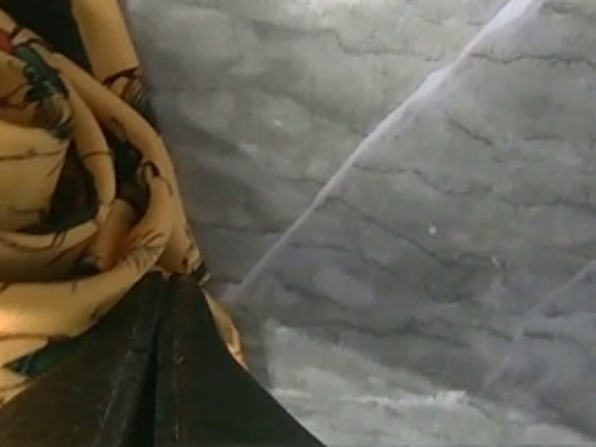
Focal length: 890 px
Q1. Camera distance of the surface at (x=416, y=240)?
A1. 13.5 cm.

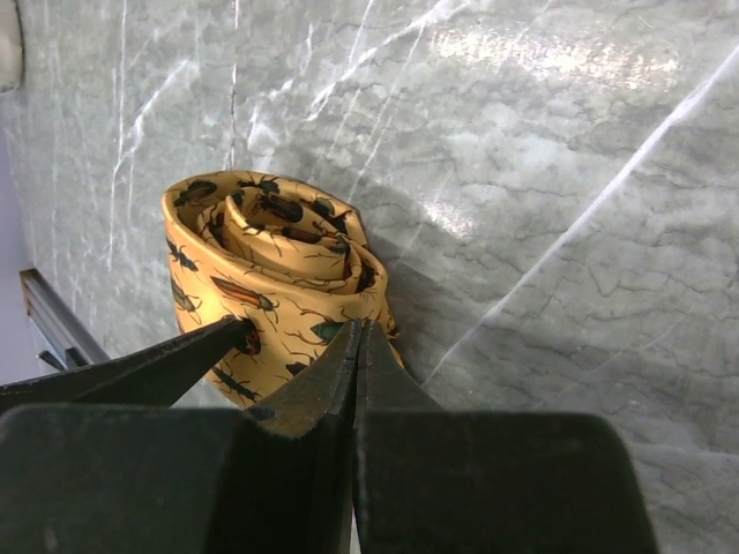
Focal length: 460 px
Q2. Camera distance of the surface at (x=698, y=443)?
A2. 12.4 cm.

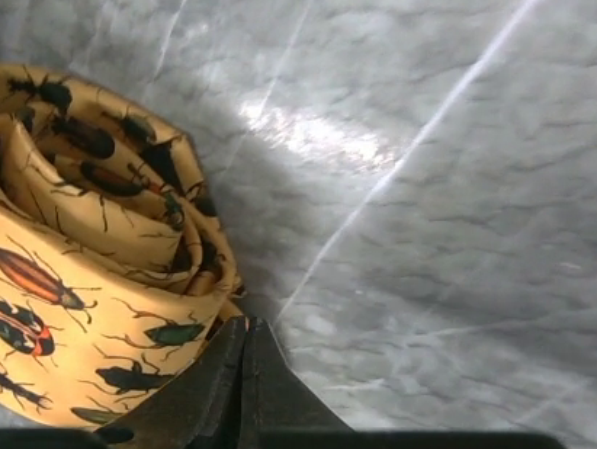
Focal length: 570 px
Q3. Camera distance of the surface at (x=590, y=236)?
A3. 13.9 cm.

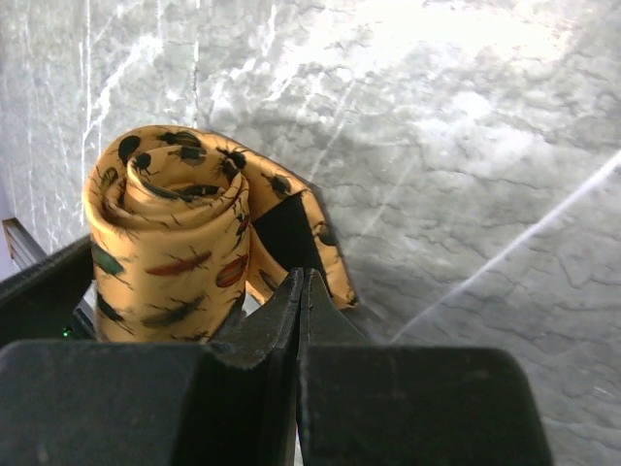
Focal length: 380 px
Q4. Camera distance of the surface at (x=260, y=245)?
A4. 18.4 cm.

